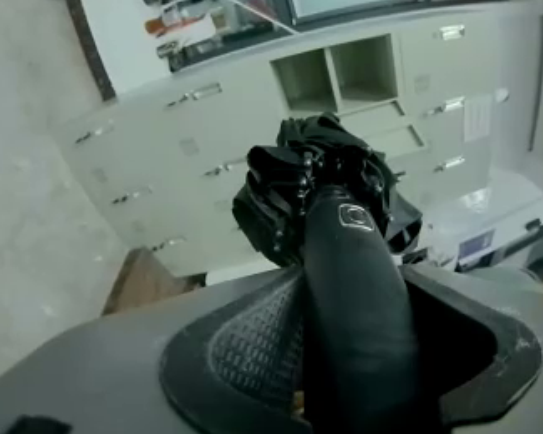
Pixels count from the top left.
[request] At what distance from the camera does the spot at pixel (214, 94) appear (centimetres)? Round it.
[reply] 79 cm.
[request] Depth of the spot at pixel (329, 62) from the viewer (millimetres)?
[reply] Maybe 746 mm.
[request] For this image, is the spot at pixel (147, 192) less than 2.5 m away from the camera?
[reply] Yes
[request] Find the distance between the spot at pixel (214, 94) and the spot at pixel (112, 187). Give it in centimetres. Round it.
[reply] Around 62 cm, point to point.
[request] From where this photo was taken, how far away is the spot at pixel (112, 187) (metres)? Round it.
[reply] I'd say 1.05 m.
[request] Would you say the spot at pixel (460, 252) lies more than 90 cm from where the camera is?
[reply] Yes
